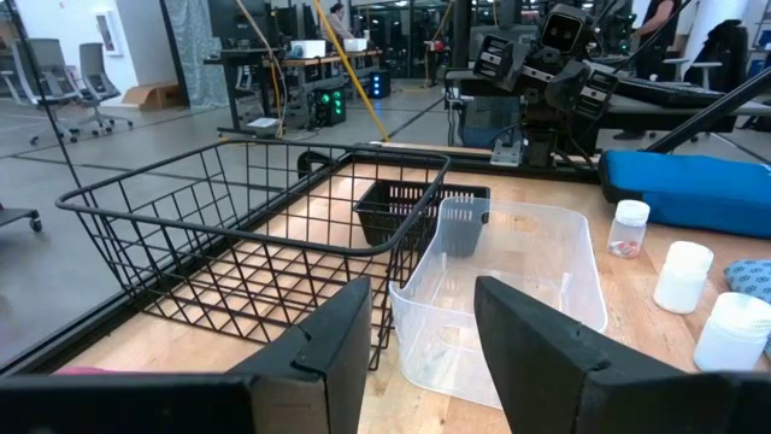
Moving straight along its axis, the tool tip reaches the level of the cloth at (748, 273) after 23.3 cm.
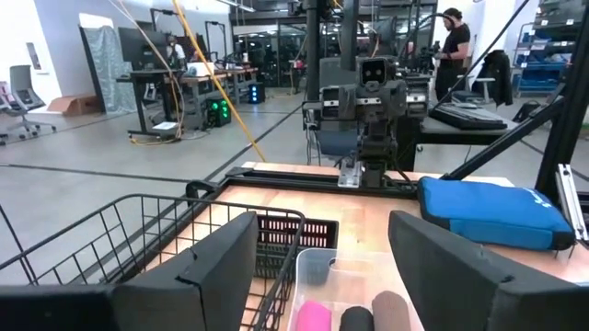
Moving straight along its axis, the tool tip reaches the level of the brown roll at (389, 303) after 16.4 cm.
